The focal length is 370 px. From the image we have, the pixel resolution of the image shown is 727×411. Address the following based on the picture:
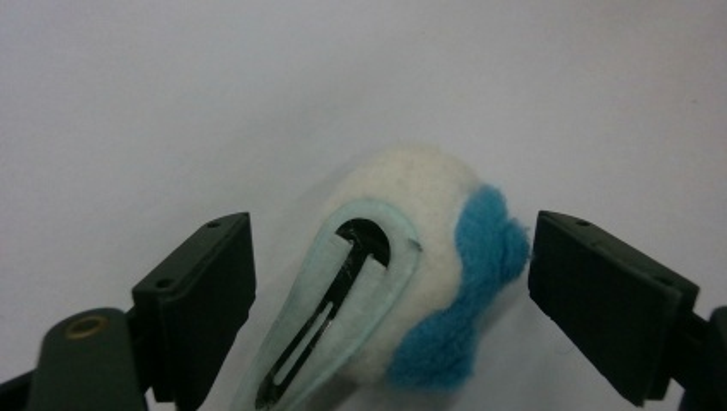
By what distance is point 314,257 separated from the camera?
0.287 feet

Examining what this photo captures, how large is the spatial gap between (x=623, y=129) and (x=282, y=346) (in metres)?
0.143

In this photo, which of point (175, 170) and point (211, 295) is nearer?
point (211, 295)

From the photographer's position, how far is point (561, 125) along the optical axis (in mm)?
141

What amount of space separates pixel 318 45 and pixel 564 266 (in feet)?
0.429

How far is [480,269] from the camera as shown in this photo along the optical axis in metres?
0.091

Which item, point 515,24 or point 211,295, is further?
point 515,24

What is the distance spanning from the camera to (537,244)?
3.63 inches

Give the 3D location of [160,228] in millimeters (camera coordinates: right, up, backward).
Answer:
(-73, -8, -133)

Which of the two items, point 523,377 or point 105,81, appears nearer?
point 523,377

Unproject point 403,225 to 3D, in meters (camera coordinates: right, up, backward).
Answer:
(0.010, -0.005, -0.094)

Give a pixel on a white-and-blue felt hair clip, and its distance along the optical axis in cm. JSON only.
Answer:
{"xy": [412, 283], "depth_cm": 9.1}

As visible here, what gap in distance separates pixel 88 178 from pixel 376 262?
0.397 ft

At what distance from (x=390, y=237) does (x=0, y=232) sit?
14.5 cm

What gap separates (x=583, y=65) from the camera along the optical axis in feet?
0.494

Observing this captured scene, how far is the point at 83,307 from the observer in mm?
124

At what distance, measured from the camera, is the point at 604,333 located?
0.238 ft

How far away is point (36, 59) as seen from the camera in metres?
0.165
